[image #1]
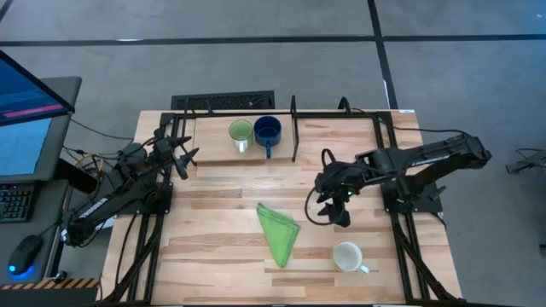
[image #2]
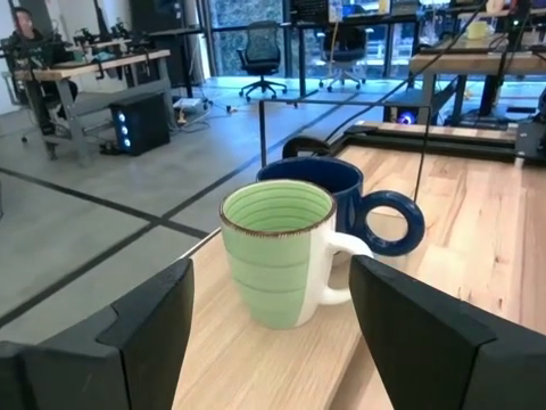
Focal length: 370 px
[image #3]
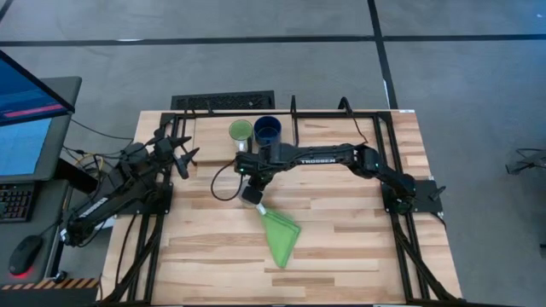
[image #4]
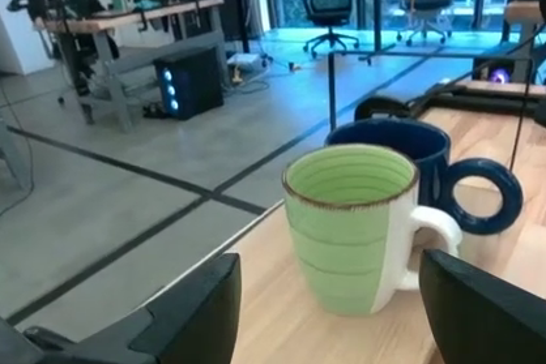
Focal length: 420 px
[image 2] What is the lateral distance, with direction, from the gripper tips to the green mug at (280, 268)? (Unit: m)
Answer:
0.021 m right
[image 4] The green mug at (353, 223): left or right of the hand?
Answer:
right
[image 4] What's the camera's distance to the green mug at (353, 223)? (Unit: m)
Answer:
0.248 m
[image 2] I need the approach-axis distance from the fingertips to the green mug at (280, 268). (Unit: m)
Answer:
0.136 m
